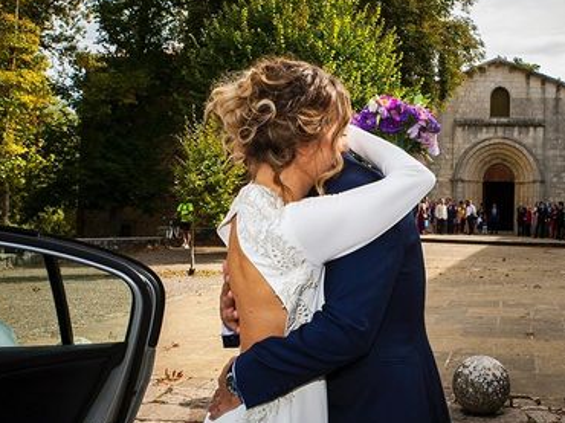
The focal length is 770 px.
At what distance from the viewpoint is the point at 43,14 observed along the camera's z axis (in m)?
30.2

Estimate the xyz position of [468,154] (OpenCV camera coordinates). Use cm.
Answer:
(1043, -317, 4272)

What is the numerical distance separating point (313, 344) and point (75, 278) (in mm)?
1056

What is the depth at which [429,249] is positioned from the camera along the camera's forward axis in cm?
2717

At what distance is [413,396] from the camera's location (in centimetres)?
192

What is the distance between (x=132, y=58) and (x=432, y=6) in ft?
40.4

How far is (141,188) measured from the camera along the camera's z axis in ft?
101

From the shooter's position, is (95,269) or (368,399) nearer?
(368,399)

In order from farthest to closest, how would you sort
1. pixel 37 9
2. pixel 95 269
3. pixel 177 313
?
pixel 37 9
pixel 177 313
pixel 95 269

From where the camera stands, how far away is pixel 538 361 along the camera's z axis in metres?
7.19

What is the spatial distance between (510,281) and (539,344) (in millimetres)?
7132

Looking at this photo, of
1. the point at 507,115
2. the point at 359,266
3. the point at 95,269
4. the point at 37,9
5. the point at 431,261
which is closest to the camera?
the point at 359,266

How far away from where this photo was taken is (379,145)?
2044 millimetres

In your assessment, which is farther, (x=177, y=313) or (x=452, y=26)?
(x=452, y=26)

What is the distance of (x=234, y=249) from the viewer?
6.41 feet

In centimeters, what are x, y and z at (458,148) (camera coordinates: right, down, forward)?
(994, -352, 4286)

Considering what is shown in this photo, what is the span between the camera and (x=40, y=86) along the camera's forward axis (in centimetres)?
2406

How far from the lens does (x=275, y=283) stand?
188 cm

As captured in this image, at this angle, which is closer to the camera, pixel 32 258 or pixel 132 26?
pixel 32 258

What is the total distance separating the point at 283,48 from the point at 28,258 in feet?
63.4

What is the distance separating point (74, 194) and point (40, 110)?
5.25m

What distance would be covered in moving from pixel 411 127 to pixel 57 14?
2990 centimetres

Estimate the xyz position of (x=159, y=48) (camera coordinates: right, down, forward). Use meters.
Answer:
(-5.16, -6.88, 32.52)
